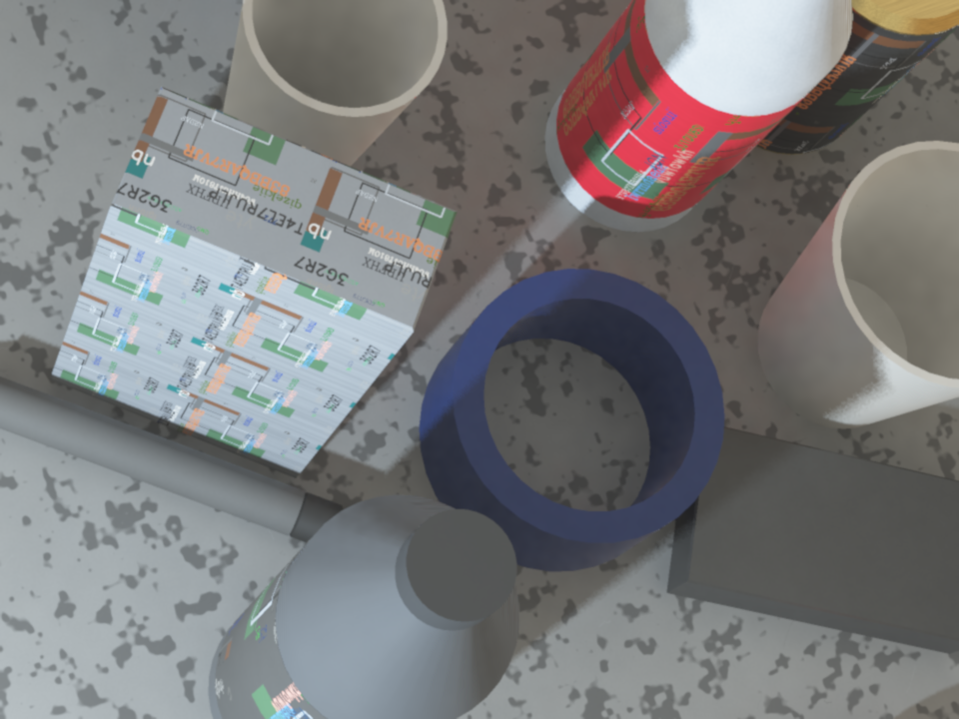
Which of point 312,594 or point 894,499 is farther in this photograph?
point 894,499

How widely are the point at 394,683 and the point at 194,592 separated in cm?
17.5

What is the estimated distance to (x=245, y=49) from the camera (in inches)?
30.58

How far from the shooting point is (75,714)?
2.636 ft

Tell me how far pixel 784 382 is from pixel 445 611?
0.966 feet

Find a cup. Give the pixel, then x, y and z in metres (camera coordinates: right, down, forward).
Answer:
(333, 68), at (-0.052, -0.104, 0.864)

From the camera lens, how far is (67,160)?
85.8 centimetres

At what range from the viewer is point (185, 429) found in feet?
2.741

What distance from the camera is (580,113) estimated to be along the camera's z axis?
2.847 feet

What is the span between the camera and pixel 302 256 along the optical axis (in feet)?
2.234

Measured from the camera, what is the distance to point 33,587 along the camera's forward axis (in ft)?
2.663

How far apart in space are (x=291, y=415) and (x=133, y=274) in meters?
0.093

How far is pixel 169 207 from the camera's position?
0.675 m

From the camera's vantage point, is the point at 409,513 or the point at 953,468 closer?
the point at 409,513

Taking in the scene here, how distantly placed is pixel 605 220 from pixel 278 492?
16.9 centimetres

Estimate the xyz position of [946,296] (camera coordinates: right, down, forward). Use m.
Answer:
(0.172, -0.023, 0.894)

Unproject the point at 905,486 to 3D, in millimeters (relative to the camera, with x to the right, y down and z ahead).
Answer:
(155, 46, 883)

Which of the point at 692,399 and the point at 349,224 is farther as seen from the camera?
the point at 692,399
